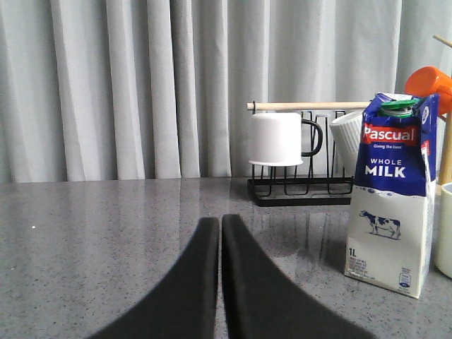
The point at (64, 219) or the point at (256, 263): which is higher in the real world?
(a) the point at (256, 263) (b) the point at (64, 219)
(a) the point at (256, 263)
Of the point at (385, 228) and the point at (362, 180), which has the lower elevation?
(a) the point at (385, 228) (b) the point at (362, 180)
(a) the point at (385, 228)
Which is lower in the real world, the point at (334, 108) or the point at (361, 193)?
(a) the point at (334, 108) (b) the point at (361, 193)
(b) the point at (361, 193)
